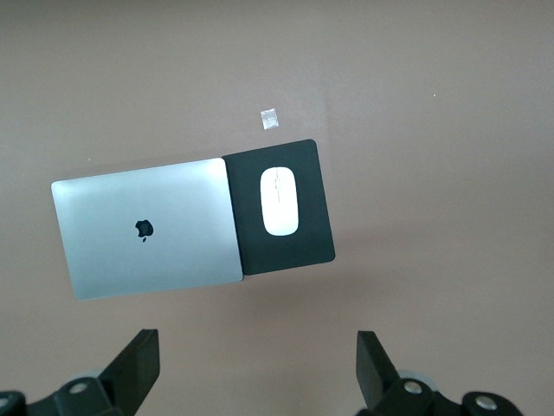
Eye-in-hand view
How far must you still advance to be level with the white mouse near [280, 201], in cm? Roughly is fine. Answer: 40 cm
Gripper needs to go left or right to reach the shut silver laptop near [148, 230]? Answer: Left
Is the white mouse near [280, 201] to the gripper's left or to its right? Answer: Right
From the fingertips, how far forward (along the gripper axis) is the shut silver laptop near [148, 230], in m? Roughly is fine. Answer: 0.40 m
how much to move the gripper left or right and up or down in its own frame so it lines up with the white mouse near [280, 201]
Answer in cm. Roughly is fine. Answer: 1 cm to the right and 4 cm up
